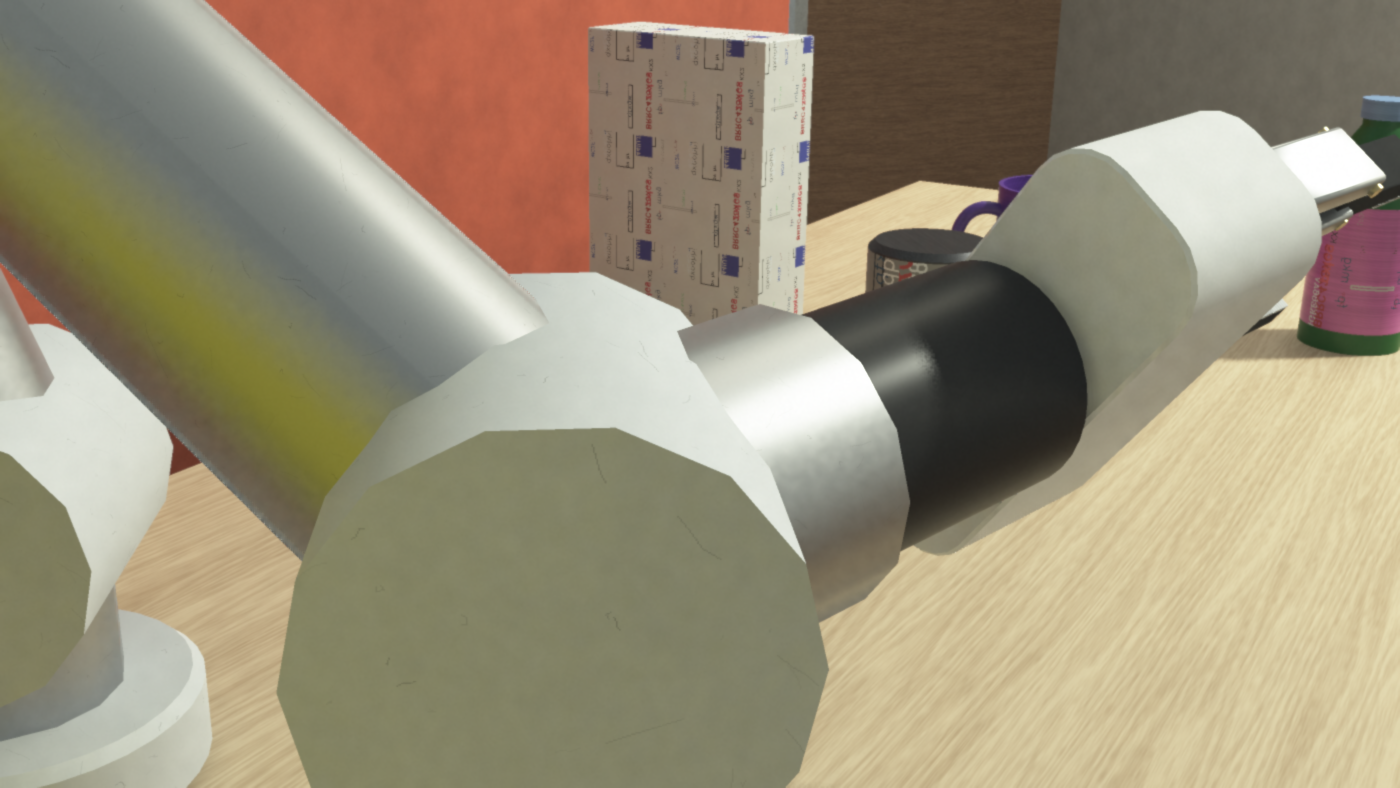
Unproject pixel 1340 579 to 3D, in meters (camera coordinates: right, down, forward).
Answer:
(0.300, 0.087, 0.705)

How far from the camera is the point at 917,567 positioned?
0.710 metres

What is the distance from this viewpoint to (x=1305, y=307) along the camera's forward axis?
3.501ft

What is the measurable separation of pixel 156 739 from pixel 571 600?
0.297 meters

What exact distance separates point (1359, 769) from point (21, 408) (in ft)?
1.580

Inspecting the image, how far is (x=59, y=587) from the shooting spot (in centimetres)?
45.9

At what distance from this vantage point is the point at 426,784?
0.902 feet

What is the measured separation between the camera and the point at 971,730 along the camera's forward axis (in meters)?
0.574

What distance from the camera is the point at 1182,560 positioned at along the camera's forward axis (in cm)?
72.2

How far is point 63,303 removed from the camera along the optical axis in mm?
320

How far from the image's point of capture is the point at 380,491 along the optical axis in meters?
0.256

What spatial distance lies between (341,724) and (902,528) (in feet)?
0.436

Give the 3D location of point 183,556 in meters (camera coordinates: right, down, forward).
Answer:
(-0.243, 0.076, 0.708)

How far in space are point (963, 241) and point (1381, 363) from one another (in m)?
0.358

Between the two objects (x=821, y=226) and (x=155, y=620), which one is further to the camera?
(x=821, y=226)

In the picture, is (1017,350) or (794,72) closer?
(1017,350)

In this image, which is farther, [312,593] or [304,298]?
[304,298]

